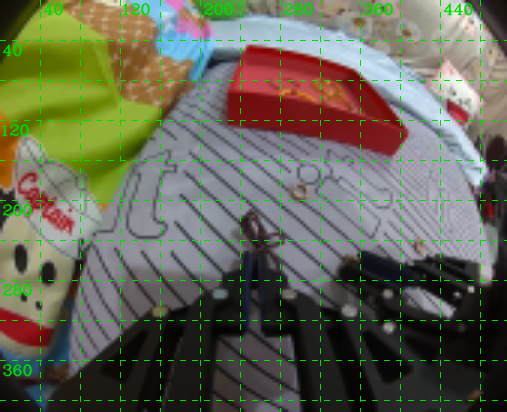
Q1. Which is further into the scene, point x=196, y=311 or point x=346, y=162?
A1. point x=346, y=162

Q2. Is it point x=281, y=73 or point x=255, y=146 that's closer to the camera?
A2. point x=255, y=146

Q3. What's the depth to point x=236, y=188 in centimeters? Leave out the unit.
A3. 17.2

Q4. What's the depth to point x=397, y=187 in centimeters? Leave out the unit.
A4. 20.1

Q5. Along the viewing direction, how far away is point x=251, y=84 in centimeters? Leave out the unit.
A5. 28.0

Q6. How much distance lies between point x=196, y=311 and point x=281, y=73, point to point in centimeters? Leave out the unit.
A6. 41.1

